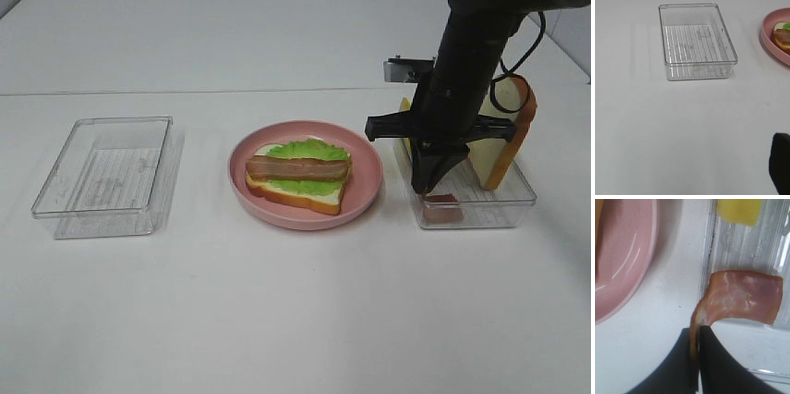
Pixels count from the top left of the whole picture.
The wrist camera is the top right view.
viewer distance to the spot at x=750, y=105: 0.46 m
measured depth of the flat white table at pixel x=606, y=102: 0.43 m
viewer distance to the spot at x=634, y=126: 0.41 m
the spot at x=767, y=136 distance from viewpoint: 0.43 m
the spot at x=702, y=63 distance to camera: 0.45 m
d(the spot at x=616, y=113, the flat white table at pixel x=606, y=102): 0.03 m
